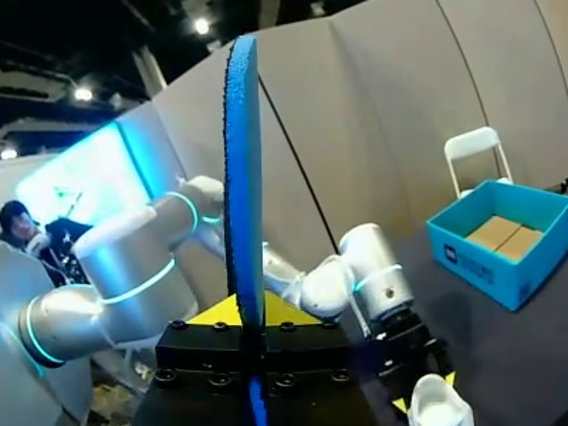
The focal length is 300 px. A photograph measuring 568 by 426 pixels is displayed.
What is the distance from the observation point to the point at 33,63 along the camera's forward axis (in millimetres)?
3051

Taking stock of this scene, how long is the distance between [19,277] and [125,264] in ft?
0.889

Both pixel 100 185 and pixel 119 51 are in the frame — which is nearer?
pixel 100 185

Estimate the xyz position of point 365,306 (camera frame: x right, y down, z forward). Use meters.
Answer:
(0.156, 0.178, 0.536)

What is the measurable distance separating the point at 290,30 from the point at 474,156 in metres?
1.576

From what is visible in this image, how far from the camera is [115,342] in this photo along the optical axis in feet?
1.093

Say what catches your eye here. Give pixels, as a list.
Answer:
- insole [240, 189]

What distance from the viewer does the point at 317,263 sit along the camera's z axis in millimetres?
1930

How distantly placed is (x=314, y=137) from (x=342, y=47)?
71.7 centimetres

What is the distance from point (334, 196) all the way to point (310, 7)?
4.563 m

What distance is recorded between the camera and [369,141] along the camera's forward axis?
193.6cm

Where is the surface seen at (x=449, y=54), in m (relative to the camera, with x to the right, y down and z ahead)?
(1.193, -1.057, 1.645)

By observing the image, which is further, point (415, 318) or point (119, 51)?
point (119, 51)

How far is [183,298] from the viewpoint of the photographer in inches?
14.75

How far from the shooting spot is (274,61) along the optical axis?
5.220 feet

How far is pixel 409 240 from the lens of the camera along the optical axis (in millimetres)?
1039

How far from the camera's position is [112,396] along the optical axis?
184.6 centimetres

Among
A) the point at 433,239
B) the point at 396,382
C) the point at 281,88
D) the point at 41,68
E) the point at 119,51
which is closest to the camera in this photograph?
the point at 396,382
